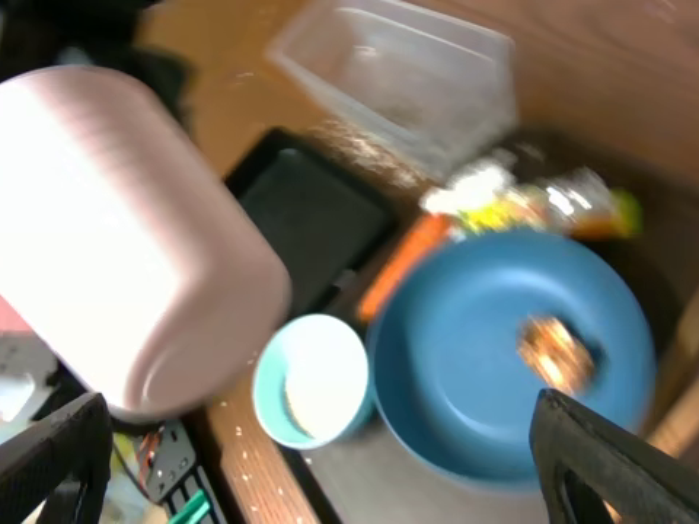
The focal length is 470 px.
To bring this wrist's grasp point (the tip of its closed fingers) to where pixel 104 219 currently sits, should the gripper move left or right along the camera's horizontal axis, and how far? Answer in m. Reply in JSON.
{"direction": "left", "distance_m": 0.058}

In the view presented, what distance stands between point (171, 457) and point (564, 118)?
20.99 inches

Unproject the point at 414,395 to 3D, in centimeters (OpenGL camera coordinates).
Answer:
(5.5, -11.5, -41.2)

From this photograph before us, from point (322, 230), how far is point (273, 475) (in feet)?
0.888

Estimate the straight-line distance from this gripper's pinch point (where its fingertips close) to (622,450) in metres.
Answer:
0.052

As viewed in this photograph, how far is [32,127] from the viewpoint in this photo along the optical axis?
118 mm

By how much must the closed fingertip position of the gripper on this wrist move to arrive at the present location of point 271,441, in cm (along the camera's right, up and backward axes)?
(-7.3, -14.5, -37.4)

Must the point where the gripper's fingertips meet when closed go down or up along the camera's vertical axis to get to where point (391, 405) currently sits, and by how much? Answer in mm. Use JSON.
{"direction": "down", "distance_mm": 84}

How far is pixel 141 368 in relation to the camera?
0.405 ft

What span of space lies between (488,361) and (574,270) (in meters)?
0.101

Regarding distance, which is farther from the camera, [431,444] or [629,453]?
[431,444]

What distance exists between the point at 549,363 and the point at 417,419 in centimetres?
11.4

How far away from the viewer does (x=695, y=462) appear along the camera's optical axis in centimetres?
30.8

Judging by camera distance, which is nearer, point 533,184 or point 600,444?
point 600,444

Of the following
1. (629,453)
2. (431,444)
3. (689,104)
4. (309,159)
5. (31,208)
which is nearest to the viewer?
(629,453)

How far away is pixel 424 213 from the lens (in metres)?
0.505

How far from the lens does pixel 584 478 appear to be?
0.272 ft

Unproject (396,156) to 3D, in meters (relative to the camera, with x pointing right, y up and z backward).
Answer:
(0.055, 0.125, -0.561)

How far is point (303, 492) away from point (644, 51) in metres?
0.530

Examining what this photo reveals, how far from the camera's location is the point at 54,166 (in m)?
0.117

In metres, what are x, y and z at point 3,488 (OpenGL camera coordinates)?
(-0.045, -0.029, -0.059)

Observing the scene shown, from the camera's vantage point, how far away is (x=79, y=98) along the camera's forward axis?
12.6 centimetres

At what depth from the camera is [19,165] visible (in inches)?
4.61

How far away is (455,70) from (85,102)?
0.487 m

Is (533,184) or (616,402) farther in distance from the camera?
(533,184)

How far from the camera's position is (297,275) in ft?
1.807

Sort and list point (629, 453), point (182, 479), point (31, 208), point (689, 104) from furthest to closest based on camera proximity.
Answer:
point (182, 479) > point (689, 104) > point (31, 208) > point (629, 453)
